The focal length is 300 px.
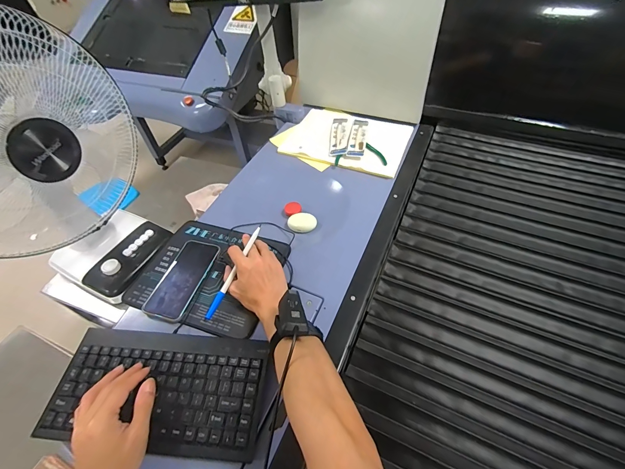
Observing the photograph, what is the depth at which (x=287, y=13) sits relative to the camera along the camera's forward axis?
1.238 metres

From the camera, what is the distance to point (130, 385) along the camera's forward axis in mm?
384

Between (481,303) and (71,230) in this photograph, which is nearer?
(481,303)

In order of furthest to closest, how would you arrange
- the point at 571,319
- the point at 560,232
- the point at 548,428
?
the point at 560,232 → the point at 571,319 → the point at 548,428

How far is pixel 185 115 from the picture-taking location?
1352 mm

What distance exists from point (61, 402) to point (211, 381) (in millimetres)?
204

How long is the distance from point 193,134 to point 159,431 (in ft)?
7.794

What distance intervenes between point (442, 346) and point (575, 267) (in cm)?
29.5

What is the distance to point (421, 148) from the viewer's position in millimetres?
781

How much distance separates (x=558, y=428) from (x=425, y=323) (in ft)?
0.654

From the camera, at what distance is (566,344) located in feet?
1.497

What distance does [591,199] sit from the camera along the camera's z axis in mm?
651

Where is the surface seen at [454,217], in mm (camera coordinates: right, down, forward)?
(298, -35, 626)

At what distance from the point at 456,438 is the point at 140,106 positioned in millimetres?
1898

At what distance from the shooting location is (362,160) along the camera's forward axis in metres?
0.741

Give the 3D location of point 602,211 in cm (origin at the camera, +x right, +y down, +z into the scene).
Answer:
(59.2, -4.6, 61.0)

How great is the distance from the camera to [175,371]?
427 mm

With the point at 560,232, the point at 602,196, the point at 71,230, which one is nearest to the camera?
the point at 560,232

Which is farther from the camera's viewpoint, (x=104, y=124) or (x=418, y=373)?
(x=104, y=124)

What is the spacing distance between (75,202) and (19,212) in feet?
0.343

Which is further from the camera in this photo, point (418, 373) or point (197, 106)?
point (197, 106)

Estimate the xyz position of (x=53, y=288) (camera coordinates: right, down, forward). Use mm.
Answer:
(-788, 165, 907)

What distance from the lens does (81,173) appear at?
0.741 m
